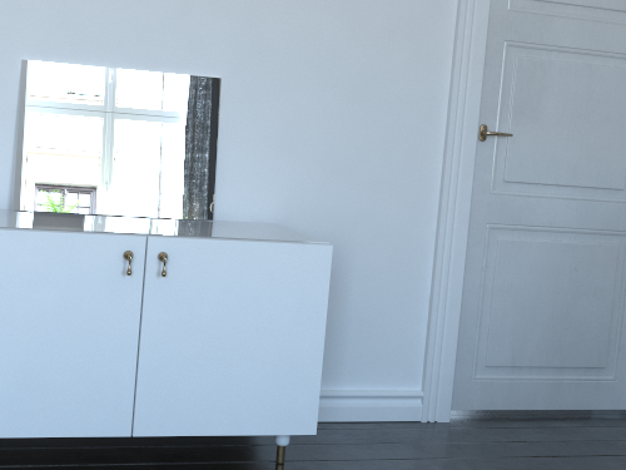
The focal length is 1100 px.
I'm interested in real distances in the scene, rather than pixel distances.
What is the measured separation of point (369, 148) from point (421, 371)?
2.92 ft

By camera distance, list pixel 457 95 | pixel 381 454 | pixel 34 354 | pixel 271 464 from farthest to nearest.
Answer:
pixel 457 95 → pixel 381 454 → pixel 271 464 → pixel 34 354

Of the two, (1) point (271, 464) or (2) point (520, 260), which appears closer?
(1) point (271, 464)

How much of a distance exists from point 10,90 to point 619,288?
259 centimetres

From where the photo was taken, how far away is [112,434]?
10.9ft

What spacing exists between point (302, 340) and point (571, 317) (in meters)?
1.53

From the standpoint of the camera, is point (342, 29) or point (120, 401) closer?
point (120, 401)

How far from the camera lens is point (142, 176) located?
3.78 m

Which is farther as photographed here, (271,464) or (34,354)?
(271,464)

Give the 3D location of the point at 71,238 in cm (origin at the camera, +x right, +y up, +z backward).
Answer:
(-71, -1, -320)

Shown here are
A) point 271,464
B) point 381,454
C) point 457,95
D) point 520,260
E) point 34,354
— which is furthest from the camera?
point 520,260

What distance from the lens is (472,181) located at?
4.25 m

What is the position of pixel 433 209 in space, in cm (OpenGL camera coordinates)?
(46, 10, -424)

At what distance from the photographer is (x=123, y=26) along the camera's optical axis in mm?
3729

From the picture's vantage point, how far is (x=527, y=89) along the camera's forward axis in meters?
4.38

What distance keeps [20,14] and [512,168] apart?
1.99 metres

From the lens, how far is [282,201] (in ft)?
13.2

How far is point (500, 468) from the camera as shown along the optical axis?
3.82 meters

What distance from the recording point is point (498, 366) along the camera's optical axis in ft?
14.7

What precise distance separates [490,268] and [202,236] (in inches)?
121

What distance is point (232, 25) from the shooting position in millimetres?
3864

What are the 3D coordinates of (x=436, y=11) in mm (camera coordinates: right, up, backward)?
(462, 838, -4141)

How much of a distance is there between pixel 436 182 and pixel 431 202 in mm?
79
